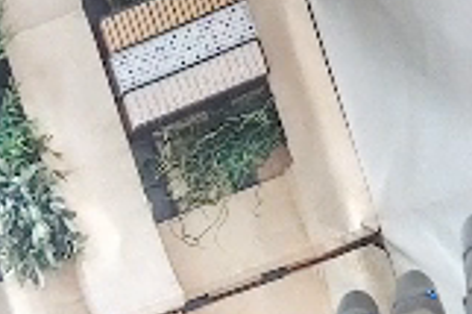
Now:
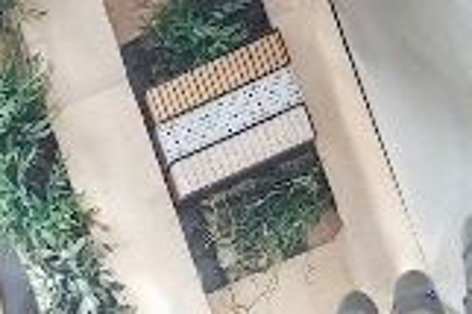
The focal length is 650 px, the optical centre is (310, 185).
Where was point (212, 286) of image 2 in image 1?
[162, 215]
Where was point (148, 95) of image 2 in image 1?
[103, 24]
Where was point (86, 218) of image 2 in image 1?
[38, 145]
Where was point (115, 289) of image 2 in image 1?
[67, 216]
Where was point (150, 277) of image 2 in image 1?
[101, 205]
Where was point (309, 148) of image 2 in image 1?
[261, 83]
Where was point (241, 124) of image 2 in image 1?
[196, 57]
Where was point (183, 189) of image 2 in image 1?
[135, 119]
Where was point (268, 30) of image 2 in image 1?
out of view
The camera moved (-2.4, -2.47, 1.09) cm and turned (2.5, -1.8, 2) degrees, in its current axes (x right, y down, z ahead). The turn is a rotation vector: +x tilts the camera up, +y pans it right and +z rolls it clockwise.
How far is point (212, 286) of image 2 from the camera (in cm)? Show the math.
In image 1: (162, 215)
Lens distortion: small, but non-square pixels can throw off triangulation
Depth by eye ≈ 53.2 cm
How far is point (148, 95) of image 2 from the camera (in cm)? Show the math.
In image 1: (103, 24)
Lens distortion: small, but non-square pixels can throw off triangulation
Depth by eye ≈ 54.0 cm
